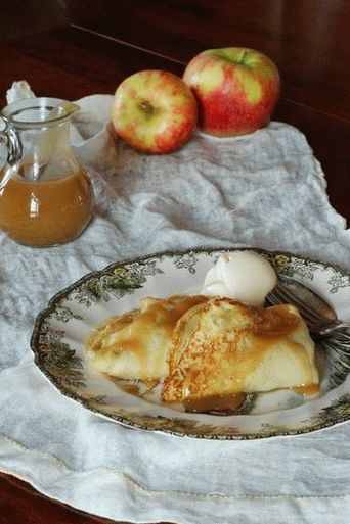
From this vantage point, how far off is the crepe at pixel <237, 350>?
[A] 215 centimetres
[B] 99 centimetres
B

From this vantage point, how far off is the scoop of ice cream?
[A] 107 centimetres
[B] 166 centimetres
A

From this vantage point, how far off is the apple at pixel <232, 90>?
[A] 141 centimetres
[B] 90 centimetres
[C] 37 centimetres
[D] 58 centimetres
A

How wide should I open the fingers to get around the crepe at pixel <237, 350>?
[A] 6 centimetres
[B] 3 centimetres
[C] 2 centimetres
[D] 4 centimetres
A

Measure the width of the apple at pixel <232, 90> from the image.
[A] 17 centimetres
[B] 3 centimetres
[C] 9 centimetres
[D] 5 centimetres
C

